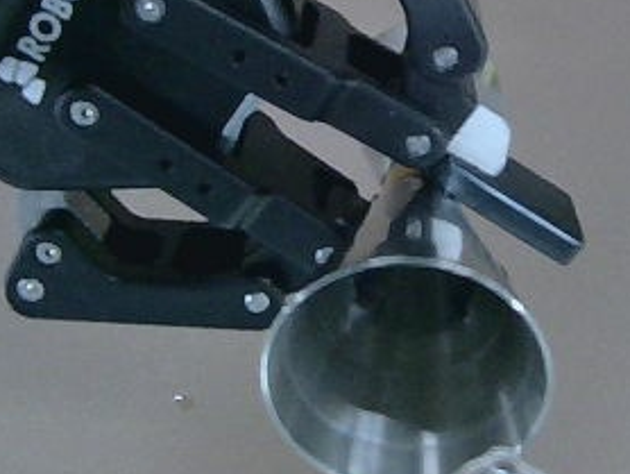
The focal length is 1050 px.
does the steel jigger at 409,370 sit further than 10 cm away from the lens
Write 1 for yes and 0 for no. 1
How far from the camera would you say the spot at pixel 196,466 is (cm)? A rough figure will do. 52 cm.
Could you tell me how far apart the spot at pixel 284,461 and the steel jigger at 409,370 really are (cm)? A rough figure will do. 32 cm.
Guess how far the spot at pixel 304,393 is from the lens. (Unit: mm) 189 mm.
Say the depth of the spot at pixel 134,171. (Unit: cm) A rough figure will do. 21 cm.
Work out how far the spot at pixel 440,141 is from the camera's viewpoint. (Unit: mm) 203 mm.
